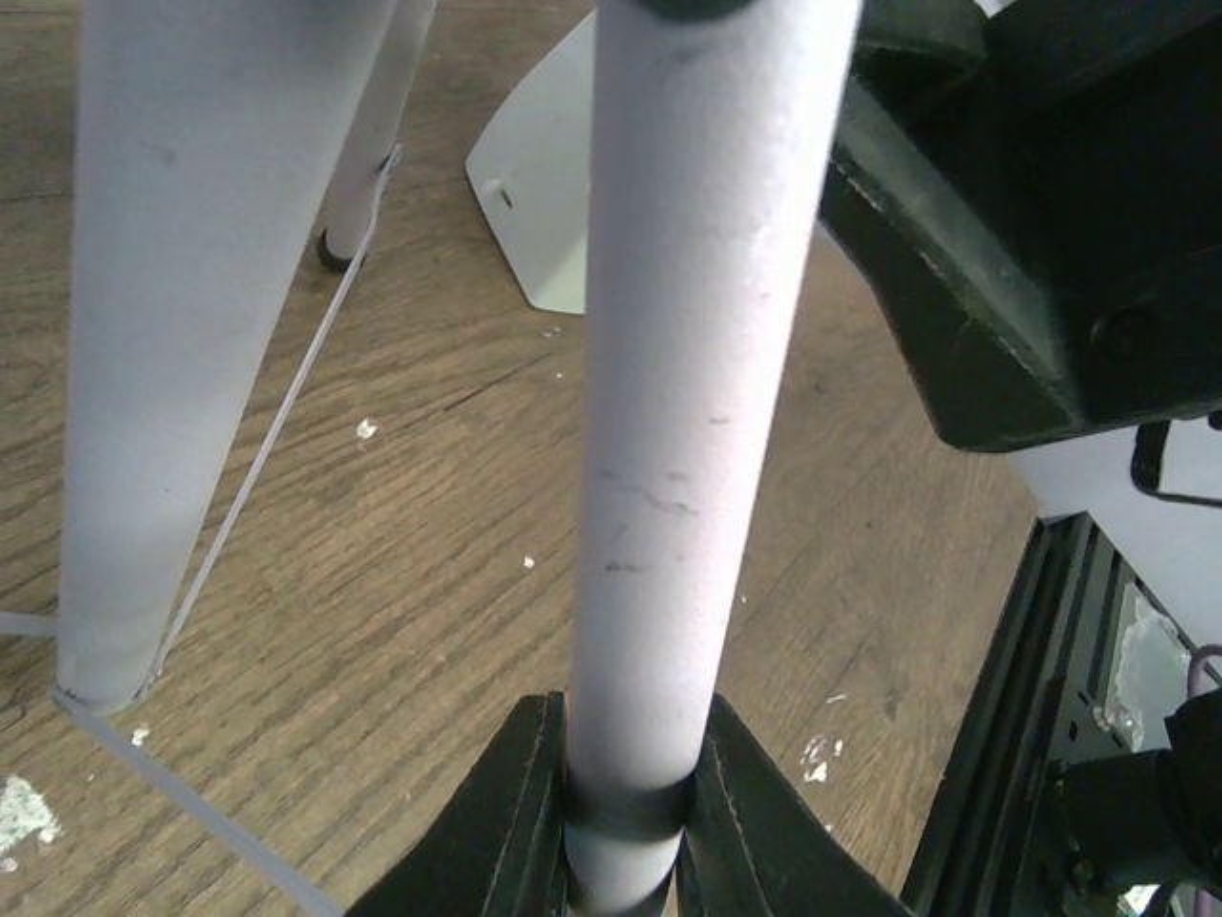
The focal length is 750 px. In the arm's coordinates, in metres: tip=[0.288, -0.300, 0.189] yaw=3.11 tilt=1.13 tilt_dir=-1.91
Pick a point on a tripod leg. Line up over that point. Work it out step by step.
Tripod leg: pixel (715, 106)
Going straight down, the gripper lands at: (296, 875)
Error right in the picture ≈ -0.039 m (as if seen from straight overhead; perspective puts the point's pixel right of the landing spot)
Error up in the picture ≈ 0.009 m
Picture right, in the arm's axes = (cos(yaw), sin(yaw)) = (cos(3.11), sin(3.11)) = (-1.000, 0.032)
Picture up, in the arm's axes = (-sin(yaw), cos(yaw)) = (-0.032, -1.000)
Move = error right × picture right + error up × picture up = -0.039 × (-1.000, 0.032) + 0.009 × (-0.032, -1.000) = (0.039, -0.010) m
New position = tip + move = (0.288, -0.300) + (0.039, -0.010) = (0.327, -0.310) m
Length of the move = √(0.039² + (-0.010)²) = 0.040 m
Lined up to begin with (within 0.02 m)? 0.040 ≥ 0.02, so no
